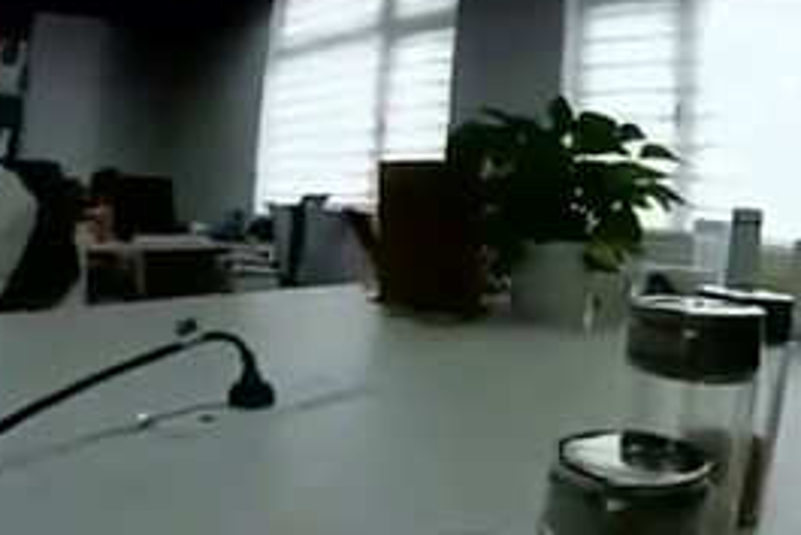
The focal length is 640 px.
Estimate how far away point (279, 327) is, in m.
0.81
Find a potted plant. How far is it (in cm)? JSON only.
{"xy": [572, 179], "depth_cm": 97.2}
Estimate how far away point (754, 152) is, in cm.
225.3
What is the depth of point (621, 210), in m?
1.01
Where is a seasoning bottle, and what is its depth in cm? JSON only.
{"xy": [781, 309], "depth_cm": 29.4}
